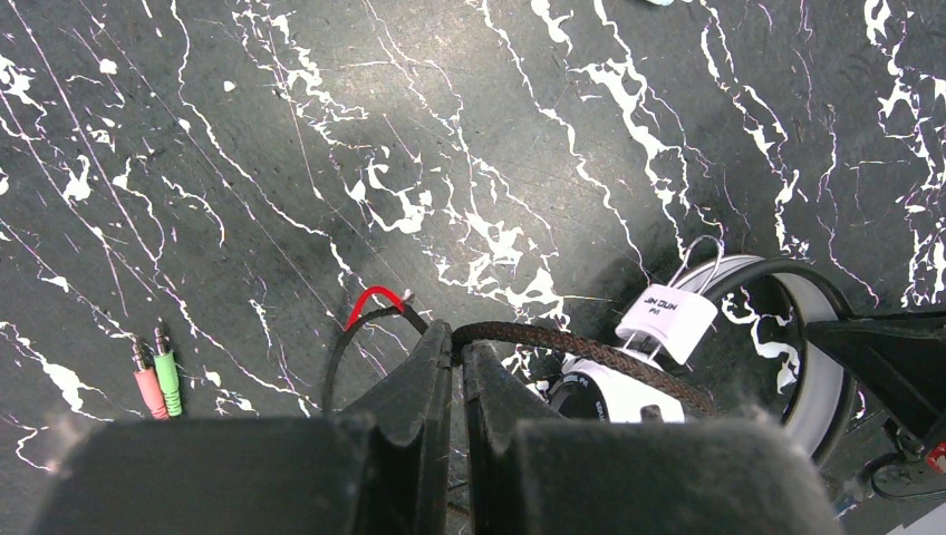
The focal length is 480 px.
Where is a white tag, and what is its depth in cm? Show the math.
Position in the image: (672, 314)
Edges: (636, 302), (698, 339)
Size in pixels = sqrt((698 - 636)^2 + (339 - 302)^2) = 72 px
True size ≈ 3.6 cm
Distance = focal length * true size / size in pixels = 480 * 3.6 / 72 = 24.0 cm
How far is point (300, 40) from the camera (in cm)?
21.9
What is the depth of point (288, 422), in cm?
3.4
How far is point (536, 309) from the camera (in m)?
0.28
